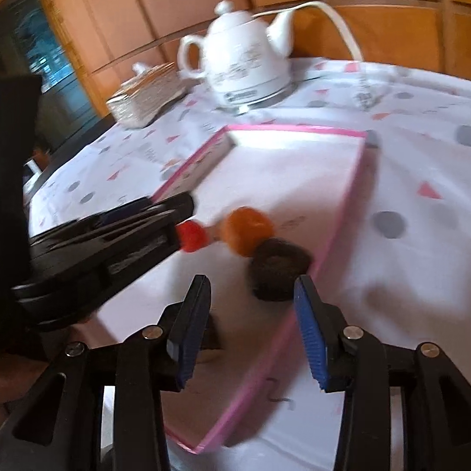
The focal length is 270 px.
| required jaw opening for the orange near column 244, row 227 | 0.04 m |
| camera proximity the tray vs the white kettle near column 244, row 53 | the tray |
